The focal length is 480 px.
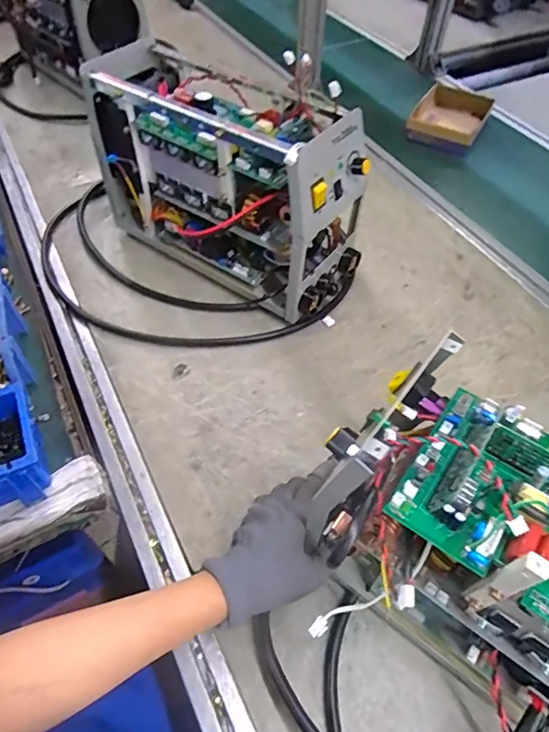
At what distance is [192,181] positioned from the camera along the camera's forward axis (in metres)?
0.620

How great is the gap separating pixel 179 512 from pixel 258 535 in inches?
4.89

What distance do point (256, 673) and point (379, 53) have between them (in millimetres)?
1323

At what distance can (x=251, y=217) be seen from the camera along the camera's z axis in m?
0.606

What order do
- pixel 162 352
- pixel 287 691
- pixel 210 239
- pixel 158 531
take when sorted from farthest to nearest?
1. pixel 210 239
2. pixel 162 352
3. pixel 158 531
4. pixel 287 691

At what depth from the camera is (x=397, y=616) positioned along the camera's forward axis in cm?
42.8

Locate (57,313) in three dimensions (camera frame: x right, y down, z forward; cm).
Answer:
(-30.7, -7.5, 67.2)

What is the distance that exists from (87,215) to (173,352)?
0.329 meters

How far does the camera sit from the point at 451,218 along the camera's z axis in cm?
81.5

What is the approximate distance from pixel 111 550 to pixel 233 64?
1124mm

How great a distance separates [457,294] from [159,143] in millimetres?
469

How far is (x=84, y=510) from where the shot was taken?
0.482 m

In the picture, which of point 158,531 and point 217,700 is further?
point 158,531

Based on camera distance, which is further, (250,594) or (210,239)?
(210,239)

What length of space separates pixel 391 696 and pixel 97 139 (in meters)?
0.732

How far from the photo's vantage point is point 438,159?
960mm

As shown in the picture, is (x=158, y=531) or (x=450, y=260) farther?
(x=450, y=260)

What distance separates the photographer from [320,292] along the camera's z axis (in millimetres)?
642

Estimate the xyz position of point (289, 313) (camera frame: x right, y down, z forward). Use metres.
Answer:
(0.020, -0.071, 0.636)

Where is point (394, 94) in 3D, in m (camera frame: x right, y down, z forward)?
(0.272, -0.613, 1.074)

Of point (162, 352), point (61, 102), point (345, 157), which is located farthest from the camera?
point (61, 102)

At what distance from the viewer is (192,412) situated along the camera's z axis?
0.578 m

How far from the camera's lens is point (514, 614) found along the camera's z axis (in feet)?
1.091
